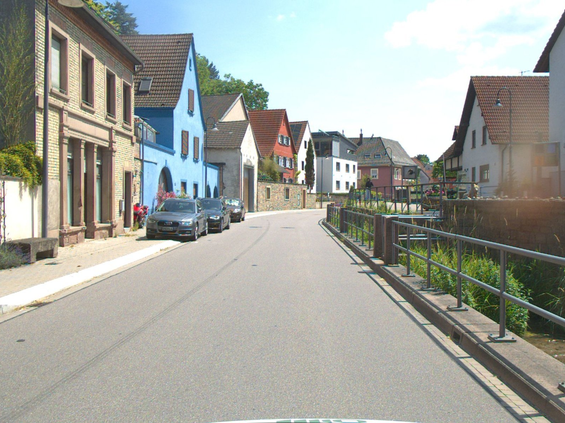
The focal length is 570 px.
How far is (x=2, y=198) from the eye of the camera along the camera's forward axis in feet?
41.8

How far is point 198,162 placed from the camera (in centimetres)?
4091

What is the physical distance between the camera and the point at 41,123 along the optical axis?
15361 mm

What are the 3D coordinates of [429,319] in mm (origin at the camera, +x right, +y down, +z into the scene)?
(2121, 1478, 8173)

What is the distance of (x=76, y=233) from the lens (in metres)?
18.0

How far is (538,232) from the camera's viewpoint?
11148 mm

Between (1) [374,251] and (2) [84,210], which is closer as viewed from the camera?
(1) [374,251]

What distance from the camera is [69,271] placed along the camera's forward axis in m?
11.7

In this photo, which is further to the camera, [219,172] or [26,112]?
[219,172]

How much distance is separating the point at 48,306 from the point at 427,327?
17.8ft

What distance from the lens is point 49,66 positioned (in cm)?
1586

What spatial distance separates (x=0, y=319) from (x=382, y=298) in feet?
19.2

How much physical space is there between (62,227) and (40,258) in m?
2.72

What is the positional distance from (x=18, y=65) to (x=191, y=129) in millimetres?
24543

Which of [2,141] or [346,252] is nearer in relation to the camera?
[2,141]

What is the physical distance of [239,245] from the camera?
1941 centimetres

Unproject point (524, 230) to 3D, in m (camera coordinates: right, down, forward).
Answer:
(4.90, 0.37, 11.49)

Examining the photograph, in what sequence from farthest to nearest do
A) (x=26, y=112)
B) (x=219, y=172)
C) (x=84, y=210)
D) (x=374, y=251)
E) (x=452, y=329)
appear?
(x=219, y=172), (x=84, y=210), (x=374, y=251), (x=26, y=112), (x=452, y=329)

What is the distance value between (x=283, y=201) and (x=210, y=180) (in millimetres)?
18047

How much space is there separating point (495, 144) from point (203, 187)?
21068 mm

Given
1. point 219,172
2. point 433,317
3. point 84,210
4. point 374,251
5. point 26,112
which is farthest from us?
point 219,172

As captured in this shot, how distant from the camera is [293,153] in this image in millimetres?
73062

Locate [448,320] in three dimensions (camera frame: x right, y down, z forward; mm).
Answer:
(2183, 1365, 7483)
